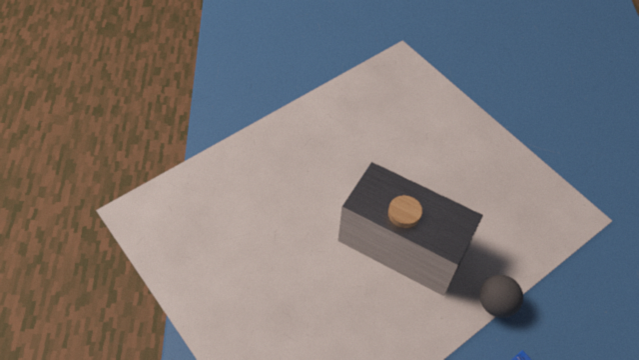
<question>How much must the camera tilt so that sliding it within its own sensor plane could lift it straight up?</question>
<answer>56°</answer>
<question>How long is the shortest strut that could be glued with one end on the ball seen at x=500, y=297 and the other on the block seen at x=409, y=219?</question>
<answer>26 millimetres</answer>
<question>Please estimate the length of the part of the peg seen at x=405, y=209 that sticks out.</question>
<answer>7 millimetres</answer>
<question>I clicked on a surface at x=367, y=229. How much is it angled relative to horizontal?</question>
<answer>90°</answer>
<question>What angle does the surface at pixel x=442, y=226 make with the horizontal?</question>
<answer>0°</answer>
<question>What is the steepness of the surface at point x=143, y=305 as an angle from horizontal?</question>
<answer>0°</answer>
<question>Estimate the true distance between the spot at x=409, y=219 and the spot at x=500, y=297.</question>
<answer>103 millimetres</answer>
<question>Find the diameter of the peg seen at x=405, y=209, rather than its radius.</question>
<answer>29 millimetres</answer>
